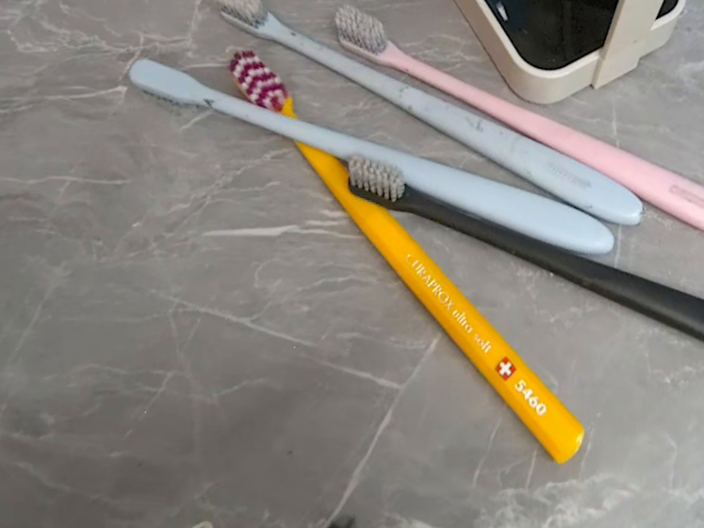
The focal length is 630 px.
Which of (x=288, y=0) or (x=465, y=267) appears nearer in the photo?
(x=465, y=267)

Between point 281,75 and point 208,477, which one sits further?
point 281,75

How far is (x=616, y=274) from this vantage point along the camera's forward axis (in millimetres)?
211

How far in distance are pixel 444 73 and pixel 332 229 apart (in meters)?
0.072

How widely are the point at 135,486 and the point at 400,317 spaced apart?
0.304 ft

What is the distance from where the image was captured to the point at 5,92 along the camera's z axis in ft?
0.919

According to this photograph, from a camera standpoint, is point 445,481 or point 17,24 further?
point 17,24

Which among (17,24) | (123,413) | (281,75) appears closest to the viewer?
(123,413)

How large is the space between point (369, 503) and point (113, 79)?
17.7cm

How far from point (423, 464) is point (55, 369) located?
12.4 centimetres

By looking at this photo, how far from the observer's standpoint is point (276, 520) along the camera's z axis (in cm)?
22.3

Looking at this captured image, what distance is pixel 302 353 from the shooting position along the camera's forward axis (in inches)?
9.25

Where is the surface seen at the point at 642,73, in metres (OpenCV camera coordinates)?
(0.118, -0.074, 0.237)

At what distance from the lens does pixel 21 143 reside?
273 mm

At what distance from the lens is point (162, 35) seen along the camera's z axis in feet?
0.908

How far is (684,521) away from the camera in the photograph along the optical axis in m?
0.197

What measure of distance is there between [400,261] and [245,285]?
55 millimetres

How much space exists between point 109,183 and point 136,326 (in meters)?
0.052

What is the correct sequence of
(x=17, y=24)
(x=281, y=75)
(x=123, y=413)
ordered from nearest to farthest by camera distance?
1. (x=123, y=413)
2. (x=281, y=75)
3. (x=17, y=24)

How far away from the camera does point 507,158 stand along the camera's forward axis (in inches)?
9.12

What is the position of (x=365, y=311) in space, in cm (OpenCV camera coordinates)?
(0.7, 1.5, 23.5)

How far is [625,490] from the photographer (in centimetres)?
20.3

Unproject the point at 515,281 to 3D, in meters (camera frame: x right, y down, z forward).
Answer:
(0.060, 0.006, 0.227)
